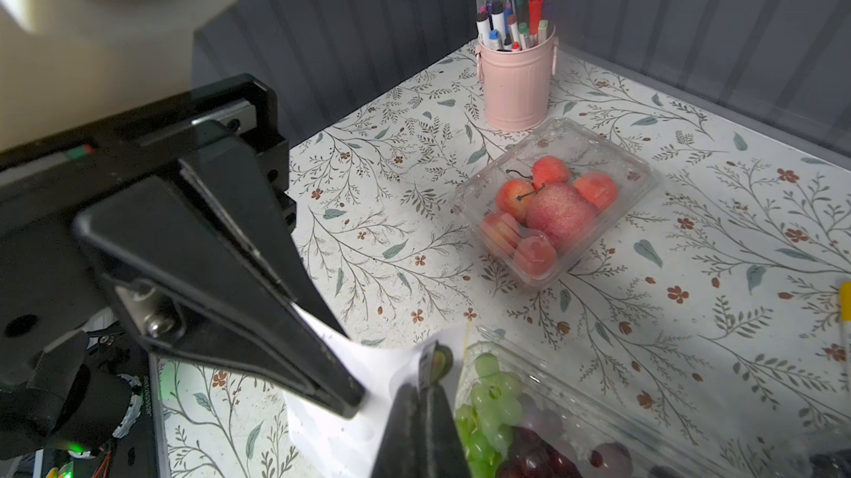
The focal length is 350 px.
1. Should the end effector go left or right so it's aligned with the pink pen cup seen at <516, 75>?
right
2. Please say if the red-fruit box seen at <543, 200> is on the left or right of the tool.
right
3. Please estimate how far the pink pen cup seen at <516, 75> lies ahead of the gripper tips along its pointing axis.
40.5 cm
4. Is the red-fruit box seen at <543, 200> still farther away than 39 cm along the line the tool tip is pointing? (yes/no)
no
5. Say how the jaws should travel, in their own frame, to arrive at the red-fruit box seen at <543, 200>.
11.5 cm to the right, 6.5 cm down, 25.4 cm forward
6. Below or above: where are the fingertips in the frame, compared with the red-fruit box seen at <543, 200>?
below
